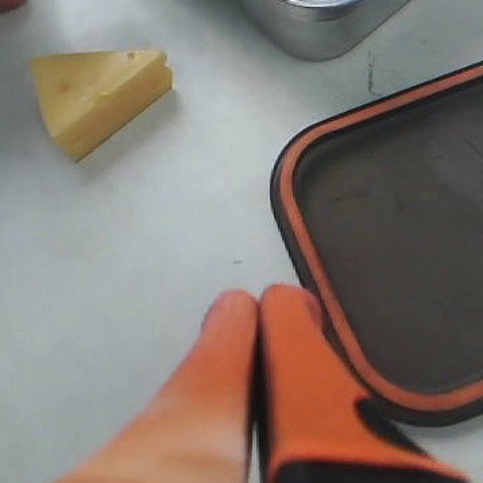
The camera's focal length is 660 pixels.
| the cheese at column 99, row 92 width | 6 centimetres |
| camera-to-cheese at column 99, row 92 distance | 33 centimetres |
